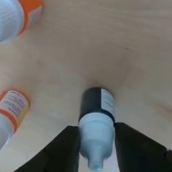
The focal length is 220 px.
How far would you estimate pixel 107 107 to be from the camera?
0.350 feet

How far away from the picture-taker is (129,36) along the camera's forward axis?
10.5cm

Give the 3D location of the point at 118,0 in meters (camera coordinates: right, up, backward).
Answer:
(0.014, 0.038, -0.098)

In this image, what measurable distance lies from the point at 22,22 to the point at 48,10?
2.8 cm

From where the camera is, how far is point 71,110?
131 millimetres

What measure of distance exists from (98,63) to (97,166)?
0.170 ft

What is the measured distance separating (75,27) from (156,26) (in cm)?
3.8

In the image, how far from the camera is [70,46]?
0.111 m

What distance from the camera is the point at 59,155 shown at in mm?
69

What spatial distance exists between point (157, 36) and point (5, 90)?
0.293 feet

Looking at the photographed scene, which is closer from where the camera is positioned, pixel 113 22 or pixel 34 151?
pixel 113 22

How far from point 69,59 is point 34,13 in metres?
0.031

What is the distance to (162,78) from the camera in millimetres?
115

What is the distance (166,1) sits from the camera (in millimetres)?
96

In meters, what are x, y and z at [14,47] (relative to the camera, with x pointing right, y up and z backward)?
(-0.038, 0.020, -0.114)

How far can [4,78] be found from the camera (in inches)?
4.89

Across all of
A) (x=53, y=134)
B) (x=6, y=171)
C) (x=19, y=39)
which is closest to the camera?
(x=19, y=39)

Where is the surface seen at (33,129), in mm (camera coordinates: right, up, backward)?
(-35, -29, -142)

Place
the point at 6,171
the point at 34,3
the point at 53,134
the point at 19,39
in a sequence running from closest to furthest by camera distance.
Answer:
the point at 34,3, the point at 19,39, the point at 53,134, the point at 6,171

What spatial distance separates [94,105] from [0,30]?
0.057 meters

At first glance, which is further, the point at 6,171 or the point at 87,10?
the point at 6,171

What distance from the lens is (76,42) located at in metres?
0.110

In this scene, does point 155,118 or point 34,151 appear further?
point 34,151
